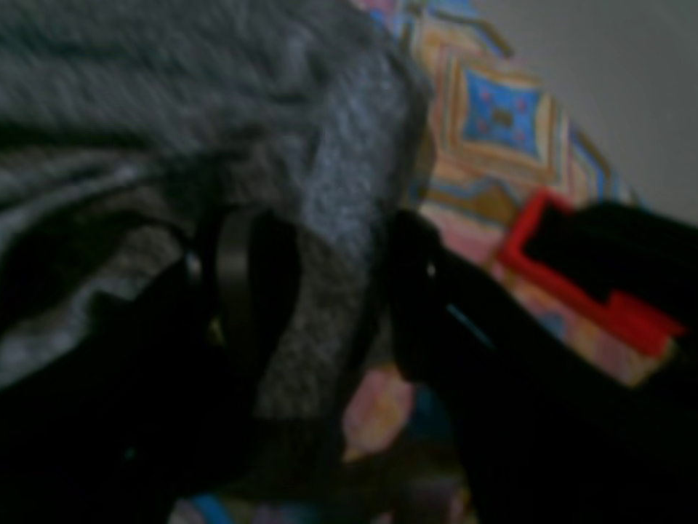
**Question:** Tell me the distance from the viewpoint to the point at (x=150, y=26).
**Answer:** It's roughly 13.0 cm from the lens.

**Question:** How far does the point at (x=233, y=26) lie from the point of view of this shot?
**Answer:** I'd say 13.5 cm.

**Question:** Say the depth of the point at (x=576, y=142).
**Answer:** Approximately 14.3 cm.

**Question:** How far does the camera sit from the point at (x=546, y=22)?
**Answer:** It's roughly 16.2 cm from the lens.

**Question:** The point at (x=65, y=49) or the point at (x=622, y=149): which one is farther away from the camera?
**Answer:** My answer is the point at (x=622, y=149).

